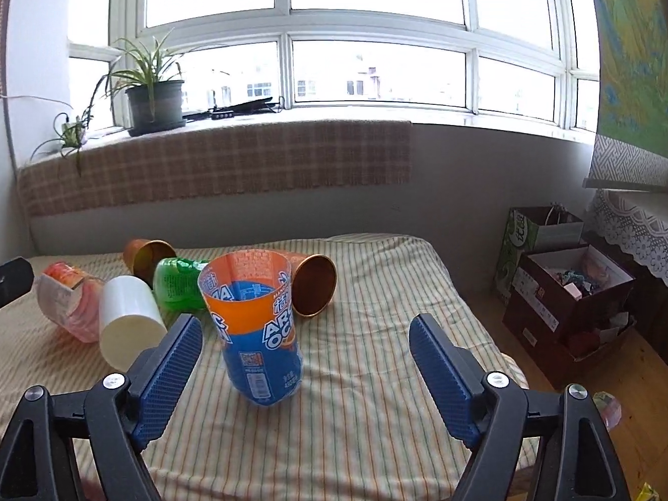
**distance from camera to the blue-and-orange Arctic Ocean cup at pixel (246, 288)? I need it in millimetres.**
In camera coordinates, the blue-and-orange Arctic Ocean cup at pixel (246, 288) has a depth of 247 millimetres.

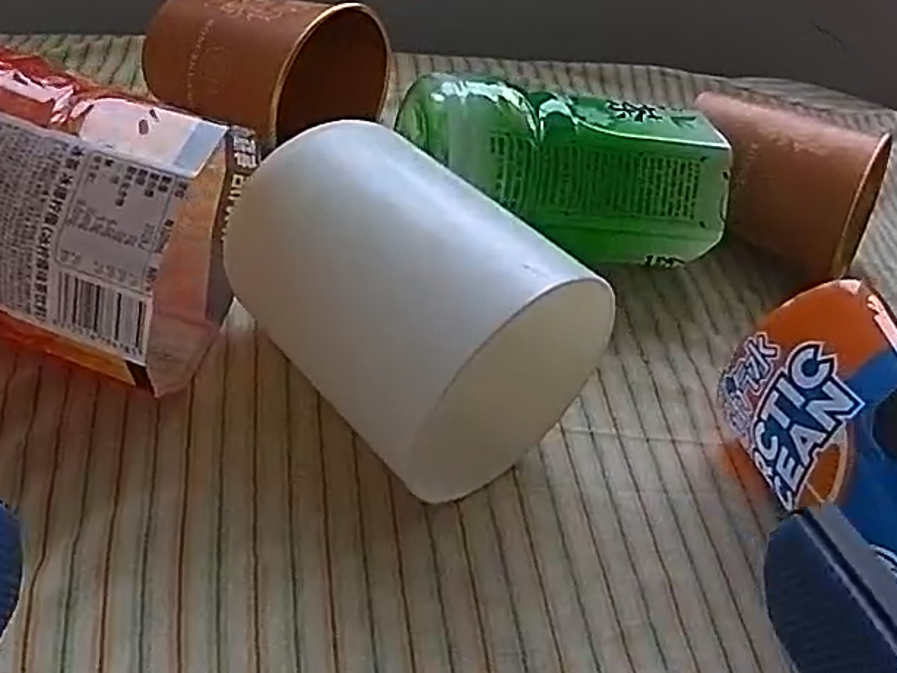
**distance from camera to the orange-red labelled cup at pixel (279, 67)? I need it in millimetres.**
In camera coordinates, the orange-red labelled cup at pixel (279, 67) has a depth of 309 millimetres.

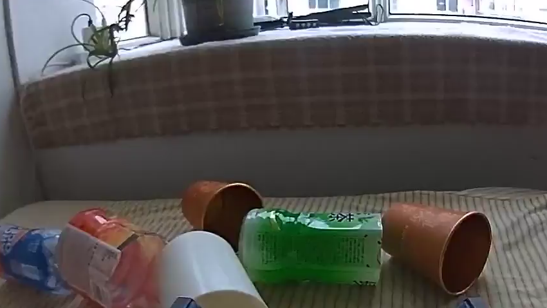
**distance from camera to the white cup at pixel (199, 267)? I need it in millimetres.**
In camera coordinates, the white cup at pixel (199, 267) has a depth of 255 millimetres.

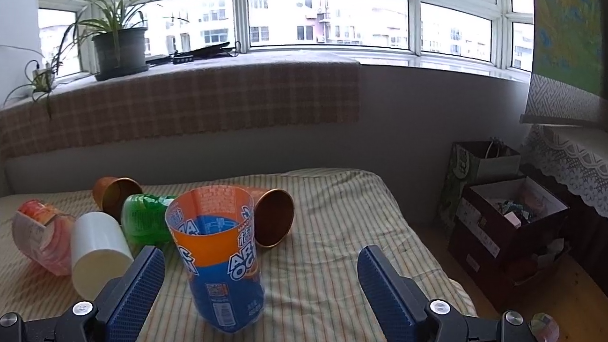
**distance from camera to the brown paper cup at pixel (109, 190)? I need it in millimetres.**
In camera coordinates, the brown paper cup at pixel (109, 190) has a depth of 366 millimetres.

